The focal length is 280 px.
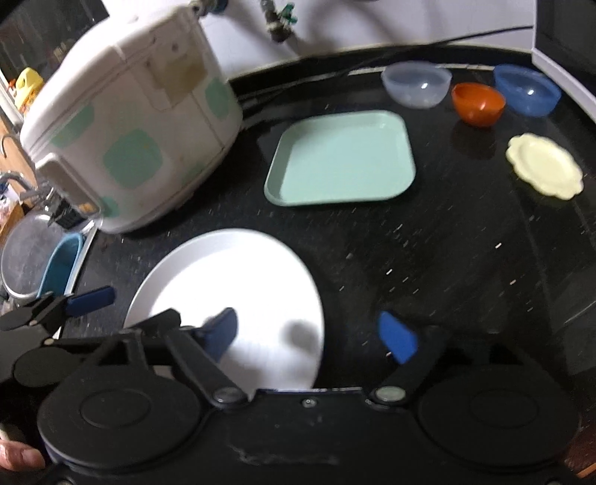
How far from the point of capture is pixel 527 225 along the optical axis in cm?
19.2

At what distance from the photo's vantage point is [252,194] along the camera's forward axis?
30.1 cm

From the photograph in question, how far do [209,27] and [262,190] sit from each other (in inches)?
14.09

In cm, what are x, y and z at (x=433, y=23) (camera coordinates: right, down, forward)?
(21.3, -37.8, 32.2)

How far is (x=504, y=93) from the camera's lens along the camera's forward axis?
0.261 metres

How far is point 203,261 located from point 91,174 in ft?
0.525

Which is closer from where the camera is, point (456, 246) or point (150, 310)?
point (456, 246)

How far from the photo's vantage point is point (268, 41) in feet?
1.284

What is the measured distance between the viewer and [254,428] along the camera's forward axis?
0.046 metres

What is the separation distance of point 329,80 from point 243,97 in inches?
6.74

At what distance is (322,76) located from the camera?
431 millimetres

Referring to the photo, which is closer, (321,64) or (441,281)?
(441,281)

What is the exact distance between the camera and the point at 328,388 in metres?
0.179

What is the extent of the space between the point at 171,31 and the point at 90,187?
0.183m

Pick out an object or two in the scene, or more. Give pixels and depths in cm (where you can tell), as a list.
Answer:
- small yellow scalloped plate (544, 165)
- round white plate (231, 298): 22.9 cm
- green square plate (340, 158): 29.4 cm

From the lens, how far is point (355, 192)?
0.262m

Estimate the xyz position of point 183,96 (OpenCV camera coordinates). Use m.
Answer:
(-0.122, -0.150, 0.229)

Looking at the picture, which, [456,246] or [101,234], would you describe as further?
[101,234]
